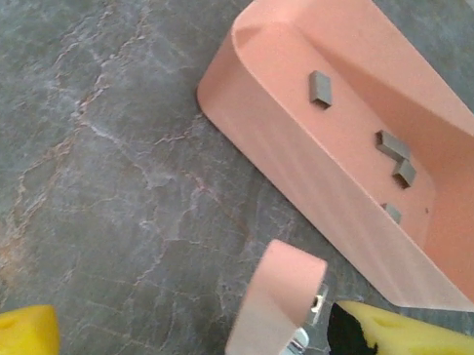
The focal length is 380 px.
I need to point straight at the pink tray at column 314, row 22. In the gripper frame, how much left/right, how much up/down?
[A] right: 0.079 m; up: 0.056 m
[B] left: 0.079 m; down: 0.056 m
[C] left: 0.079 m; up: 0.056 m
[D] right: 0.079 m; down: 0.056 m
A
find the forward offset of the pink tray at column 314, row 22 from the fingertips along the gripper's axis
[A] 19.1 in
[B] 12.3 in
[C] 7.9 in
C
